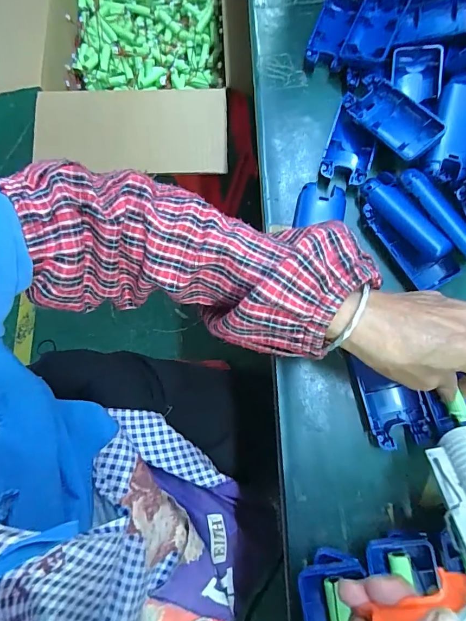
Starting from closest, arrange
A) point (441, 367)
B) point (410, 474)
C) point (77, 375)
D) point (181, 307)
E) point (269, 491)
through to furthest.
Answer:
point (441, 367), point (410, 474), point (77, 375), point (269, 491), point (181, 307)

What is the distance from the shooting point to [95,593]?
0.285 m

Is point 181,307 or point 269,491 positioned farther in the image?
point 181,307

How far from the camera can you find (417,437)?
11.20 inches

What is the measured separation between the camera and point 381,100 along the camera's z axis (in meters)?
0.326

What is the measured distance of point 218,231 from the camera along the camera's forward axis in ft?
0.818

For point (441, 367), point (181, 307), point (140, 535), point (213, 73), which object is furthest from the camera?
point (181, 307)

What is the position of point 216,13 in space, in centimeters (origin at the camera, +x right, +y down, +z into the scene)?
(-2.9, -52.1, 62.1)

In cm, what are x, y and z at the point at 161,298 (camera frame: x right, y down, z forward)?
(-19.5, -3.6, 102.5)

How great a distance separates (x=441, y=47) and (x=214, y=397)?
1.412ft

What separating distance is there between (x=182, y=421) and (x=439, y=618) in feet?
0.975

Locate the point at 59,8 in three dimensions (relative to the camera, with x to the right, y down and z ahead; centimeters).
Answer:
(-29.4, -51.2, 60.8)

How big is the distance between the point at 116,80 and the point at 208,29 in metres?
0.185

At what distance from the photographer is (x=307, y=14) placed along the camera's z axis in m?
0.370

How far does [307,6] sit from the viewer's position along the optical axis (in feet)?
1.225

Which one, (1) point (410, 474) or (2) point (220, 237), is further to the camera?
(1) point (410, 474)

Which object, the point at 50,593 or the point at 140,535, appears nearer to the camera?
the point at 50,593

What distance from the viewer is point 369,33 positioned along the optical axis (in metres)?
0.338

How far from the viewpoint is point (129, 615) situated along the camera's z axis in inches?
13.54

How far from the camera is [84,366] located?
416mm

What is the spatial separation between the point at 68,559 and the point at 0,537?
6.7 cm

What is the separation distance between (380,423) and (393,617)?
0.119 metres

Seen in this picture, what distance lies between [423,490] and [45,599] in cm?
27.1
